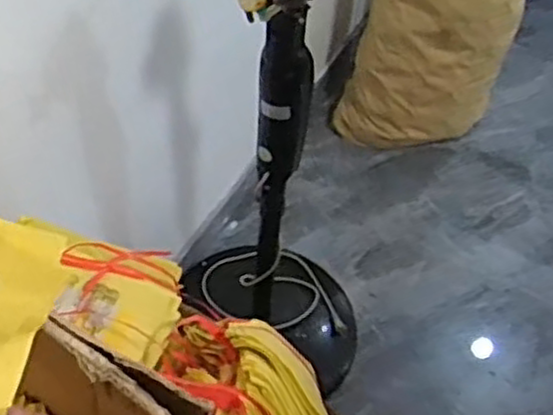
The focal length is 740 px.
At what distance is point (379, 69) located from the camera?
5.944 ft

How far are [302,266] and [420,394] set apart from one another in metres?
0.345

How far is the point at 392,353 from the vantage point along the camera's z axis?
155.6 cm

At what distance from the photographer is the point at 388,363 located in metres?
1.545

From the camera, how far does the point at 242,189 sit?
1.672m

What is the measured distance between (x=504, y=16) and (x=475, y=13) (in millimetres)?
69

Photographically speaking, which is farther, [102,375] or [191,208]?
[191,208]

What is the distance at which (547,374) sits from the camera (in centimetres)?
160.9

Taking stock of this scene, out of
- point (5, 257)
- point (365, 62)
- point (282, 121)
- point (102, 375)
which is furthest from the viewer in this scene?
point (365, 62)

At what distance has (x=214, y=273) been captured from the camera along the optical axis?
61.67 inches

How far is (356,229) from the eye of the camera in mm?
1855

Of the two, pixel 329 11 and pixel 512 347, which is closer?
pixel 512 347

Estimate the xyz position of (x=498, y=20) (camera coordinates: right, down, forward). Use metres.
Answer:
(0.455, -0.394, 1.639)

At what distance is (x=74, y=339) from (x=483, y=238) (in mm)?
1453

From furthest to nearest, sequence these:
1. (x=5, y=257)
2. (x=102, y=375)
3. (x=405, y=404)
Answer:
(x=405, y=404)
(x=102, y=375)
(x=5, y=257)

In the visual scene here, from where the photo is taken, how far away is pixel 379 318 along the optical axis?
1.675 meters

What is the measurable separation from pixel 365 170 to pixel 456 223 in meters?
0.264

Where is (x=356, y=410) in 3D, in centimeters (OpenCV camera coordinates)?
(14.7, 39.4, 151.5)

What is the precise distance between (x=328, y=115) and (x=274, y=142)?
93.2 centimetres

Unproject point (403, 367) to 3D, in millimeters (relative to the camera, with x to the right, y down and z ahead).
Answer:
(239, 312, 1535)

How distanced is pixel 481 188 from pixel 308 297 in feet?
1.851

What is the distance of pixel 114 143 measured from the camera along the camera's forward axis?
1172mm

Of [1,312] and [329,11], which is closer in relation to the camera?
[1,312]
